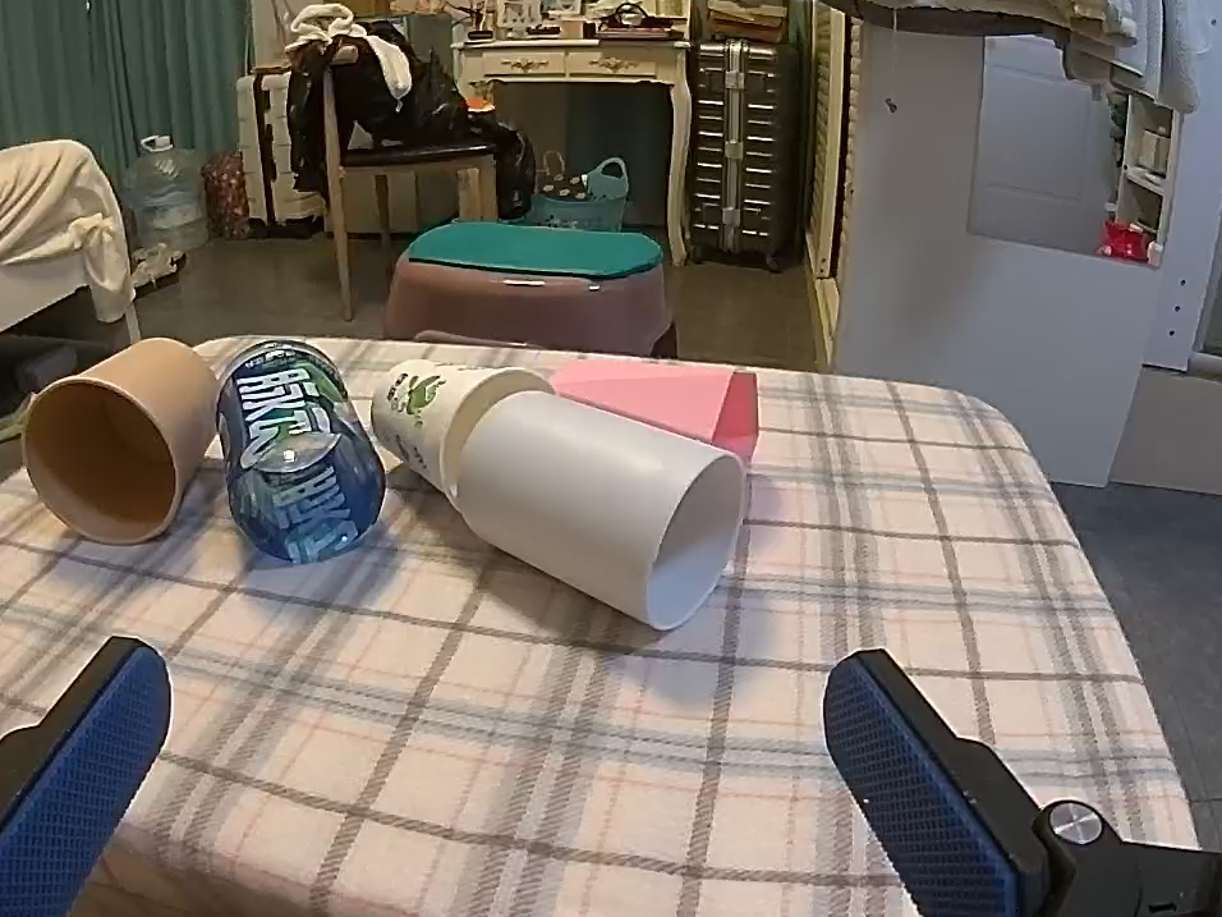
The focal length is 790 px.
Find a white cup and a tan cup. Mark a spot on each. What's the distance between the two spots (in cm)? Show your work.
White cup: pixel (632, 510), depth ≈ 26.9 cm
Tan cup: pixel (120, 435), depth ≈ 41.4 cm
Gap across the image ≈ 26.3 cm
Depth gap = 41.4 - 26.9 = 14.5 cm
Total distance = √(gap across the image² + depth gap²) = √(26.3² + 14.5²) = 30.0 cm
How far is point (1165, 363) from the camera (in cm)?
107.5
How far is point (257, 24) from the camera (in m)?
2.99
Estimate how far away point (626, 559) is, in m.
0.27
